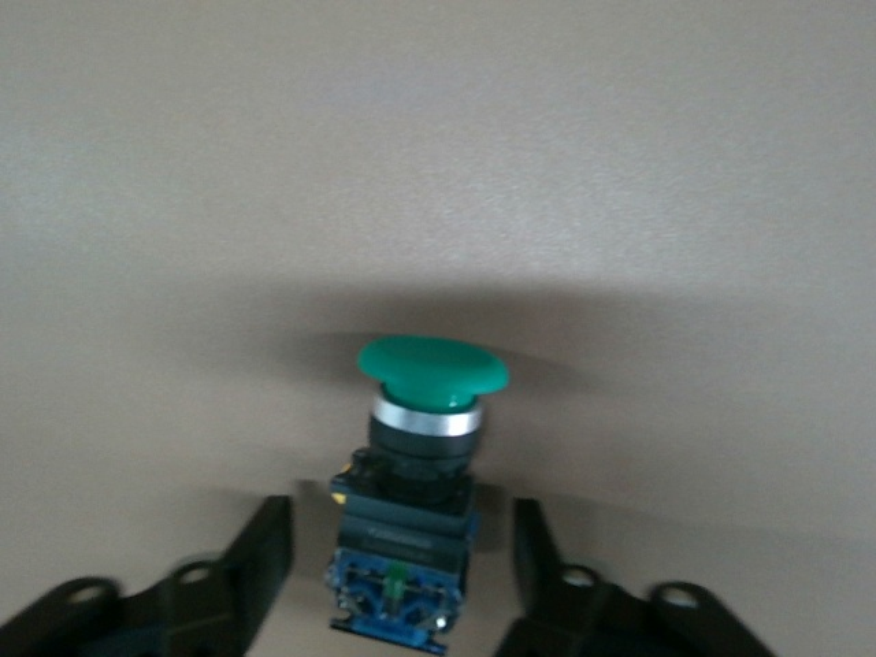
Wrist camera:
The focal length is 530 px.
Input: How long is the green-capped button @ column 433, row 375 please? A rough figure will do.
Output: about 0.04 meters
